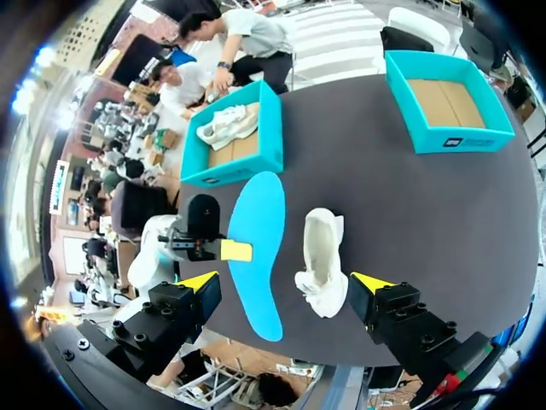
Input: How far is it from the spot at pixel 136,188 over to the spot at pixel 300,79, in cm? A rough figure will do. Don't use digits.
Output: One hundred ninety-one centimetres.
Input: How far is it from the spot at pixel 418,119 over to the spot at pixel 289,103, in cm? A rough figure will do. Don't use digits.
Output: Forty-five centimetres.
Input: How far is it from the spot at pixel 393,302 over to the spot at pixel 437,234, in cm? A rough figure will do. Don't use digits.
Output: Forty-five centimetres.
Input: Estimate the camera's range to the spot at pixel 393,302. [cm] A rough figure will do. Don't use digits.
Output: Six centimetres.
